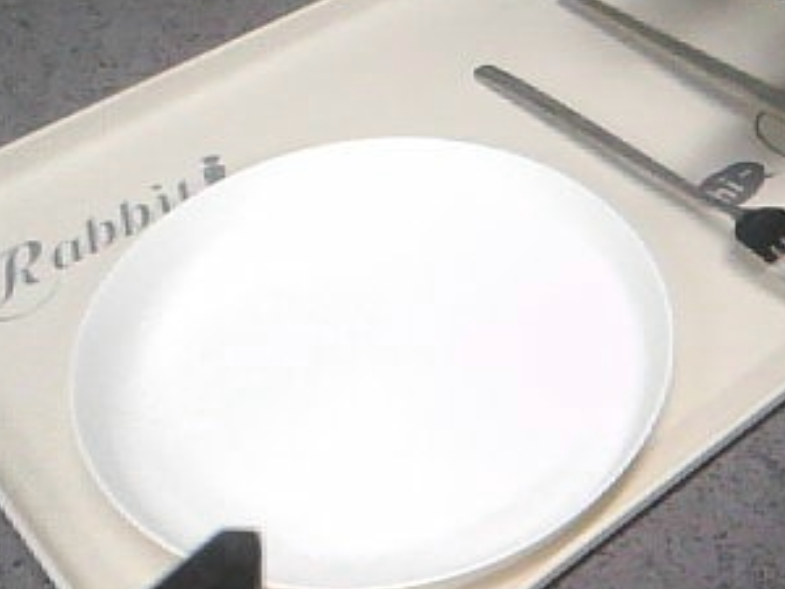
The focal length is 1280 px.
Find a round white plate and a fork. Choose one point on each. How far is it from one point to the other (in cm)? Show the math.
Round white plate: at (383, 354), depth ≈ 41.1 cm
Fork: at (778, 236), depth ≈ 42.5 cm
Gap in the image plane ≈ 13.5 cm
Depth gap = 42.5 − 41.1 = 1.4 cm
Total distance = √(gap in the image plane² + depth gap²) = √(13.5² + 1.4²) = 13.6 cm
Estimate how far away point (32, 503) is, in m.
0.376
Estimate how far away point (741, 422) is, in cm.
38.6
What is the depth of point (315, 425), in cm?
39.3
